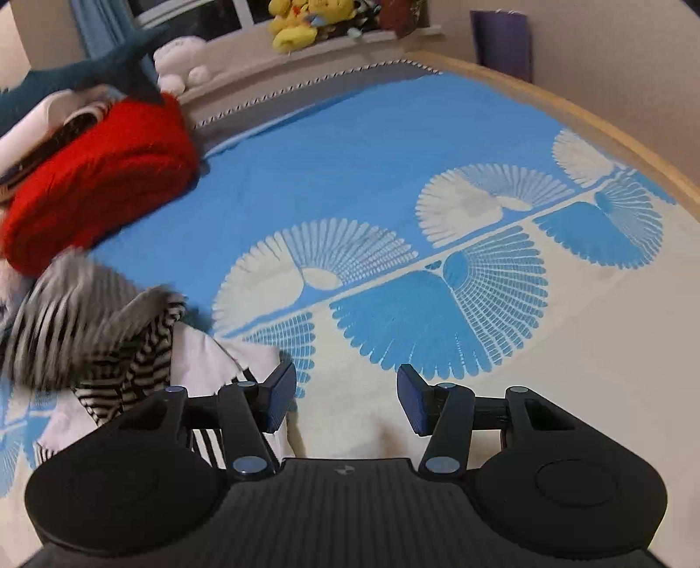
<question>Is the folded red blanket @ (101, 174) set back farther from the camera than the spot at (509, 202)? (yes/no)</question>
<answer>Yes</answer>
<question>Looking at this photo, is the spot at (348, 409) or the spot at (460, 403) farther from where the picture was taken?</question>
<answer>spot at (348, 409)</answer>
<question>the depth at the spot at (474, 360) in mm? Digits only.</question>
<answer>299</answer>
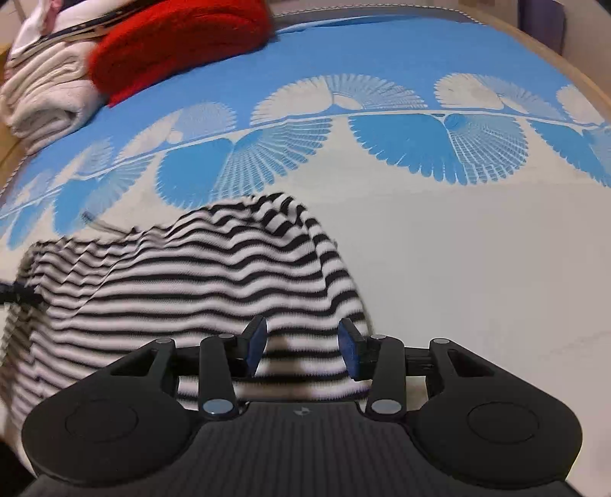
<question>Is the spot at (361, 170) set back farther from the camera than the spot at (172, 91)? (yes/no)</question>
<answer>No</answer>
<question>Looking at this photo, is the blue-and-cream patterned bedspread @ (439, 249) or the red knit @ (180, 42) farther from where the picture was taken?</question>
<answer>red knit</answer>
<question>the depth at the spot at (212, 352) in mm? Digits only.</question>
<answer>84</answer>
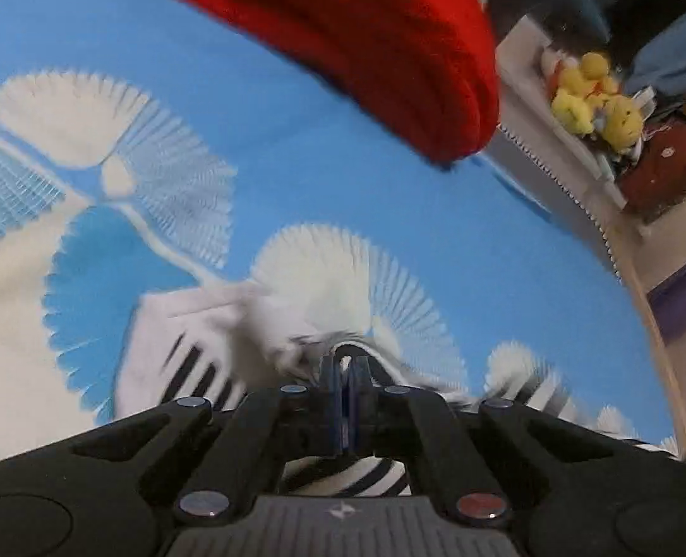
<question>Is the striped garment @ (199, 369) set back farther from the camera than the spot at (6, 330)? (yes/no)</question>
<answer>Yes</answer>
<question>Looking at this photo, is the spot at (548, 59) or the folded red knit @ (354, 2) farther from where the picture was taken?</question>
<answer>spot at (548, 59)</answer>
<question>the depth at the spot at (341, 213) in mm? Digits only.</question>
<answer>533</answer>
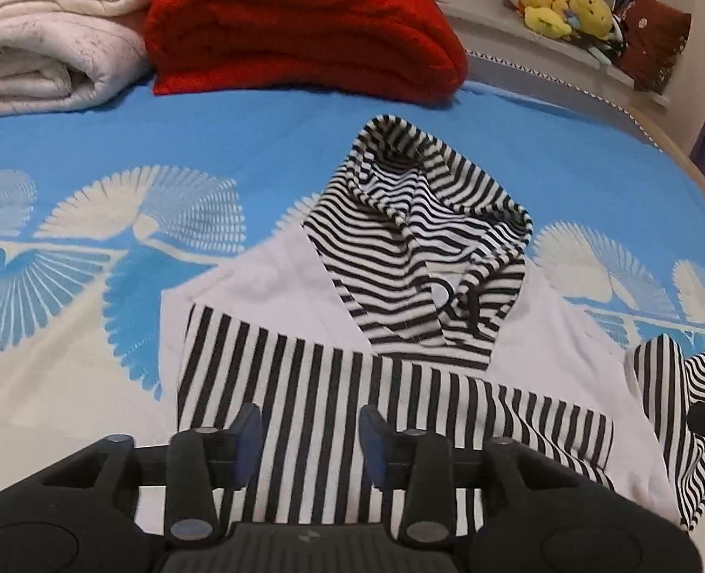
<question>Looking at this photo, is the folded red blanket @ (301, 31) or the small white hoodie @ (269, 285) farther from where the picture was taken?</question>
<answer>folded red blanket</answer>
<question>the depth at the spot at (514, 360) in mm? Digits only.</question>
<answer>359</answer>
